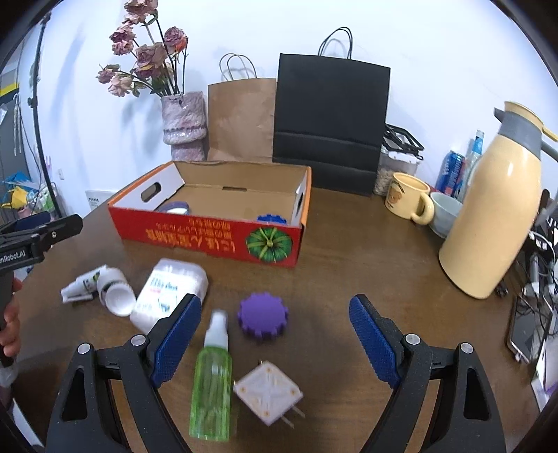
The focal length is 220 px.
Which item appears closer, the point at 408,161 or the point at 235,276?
the point at 235,276

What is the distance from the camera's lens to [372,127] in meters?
0.39

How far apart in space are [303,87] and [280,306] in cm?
43.6

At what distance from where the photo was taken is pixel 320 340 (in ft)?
0.66

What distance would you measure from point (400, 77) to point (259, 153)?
44.9 cm

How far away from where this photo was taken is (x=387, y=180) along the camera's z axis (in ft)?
1.51

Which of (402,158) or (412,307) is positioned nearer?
(412,307)

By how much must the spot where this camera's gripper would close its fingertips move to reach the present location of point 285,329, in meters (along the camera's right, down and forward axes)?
(0.009, 0.062, 0.083)

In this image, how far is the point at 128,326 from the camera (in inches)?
7.54

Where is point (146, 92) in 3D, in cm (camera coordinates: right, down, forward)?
(-45.8, -51.4, 52.8)

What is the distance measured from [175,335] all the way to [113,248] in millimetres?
328

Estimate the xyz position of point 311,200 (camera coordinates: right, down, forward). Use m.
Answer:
(0.077, -0.077, 0.448)

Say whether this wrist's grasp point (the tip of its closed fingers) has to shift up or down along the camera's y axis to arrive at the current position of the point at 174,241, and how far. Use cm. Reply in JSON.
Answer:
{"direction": "up", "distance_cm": 3.0}

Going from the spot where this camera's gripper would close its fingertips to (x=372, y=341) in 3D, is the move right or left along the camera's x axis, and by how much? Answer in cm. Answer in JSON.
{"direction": "right", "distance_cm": 4.1}

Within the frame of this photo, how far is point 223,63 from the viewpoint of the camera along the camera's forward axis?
1.475 ft

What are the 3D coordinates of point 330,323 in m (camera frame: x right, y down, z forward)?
(0.061, 0.096, 0.218)

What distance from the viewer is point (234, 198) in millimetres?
441

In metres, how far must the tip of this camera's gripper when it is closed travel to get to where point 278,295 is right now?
0.12

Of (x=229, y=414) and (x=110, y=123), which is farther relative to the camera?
(x=110, y=123)

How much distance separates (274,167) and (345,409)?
16.58 inches

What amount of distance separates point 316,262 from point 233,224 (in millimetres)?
127

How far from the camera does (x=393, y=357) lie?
0.197ft

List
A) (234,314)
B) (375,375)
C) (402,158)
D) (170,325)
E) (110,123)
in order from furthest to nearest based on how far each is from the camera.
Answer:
1. (110,123)
2. (402,158)
3. (234,314)
4. (375,375)
5. (170,325)

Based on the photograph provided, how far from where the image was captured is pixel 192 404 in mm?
122

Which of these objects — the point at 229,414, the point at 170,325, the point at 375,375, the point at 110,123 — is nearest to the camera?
the point at 170,325

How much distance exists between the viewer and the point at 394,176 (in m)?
0.41

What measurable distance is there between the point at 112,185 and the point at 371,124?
1106 mm
